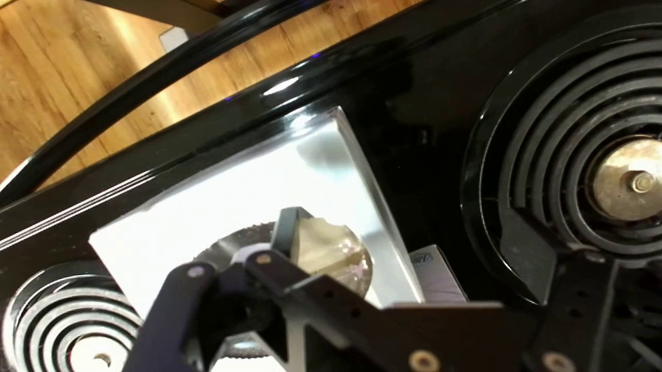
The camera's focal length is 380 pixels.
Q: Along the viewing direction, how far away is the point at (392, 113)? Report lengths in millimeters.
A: 271 millimetres
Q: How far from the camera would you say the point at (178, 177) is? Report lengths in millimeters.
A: 288 millimetres
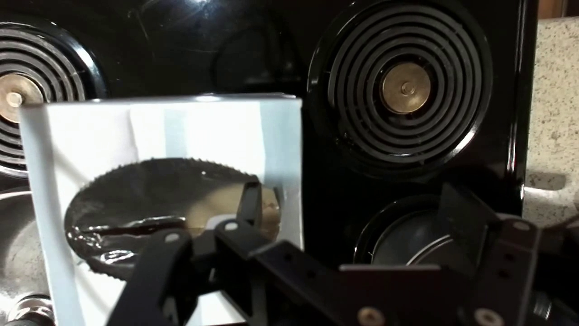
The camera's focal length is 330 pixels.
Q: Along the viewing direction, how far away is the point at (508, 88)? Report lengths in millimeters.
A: 428 millimetres
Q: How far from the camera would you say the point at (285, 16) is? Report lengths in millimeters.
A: 384 millimetres
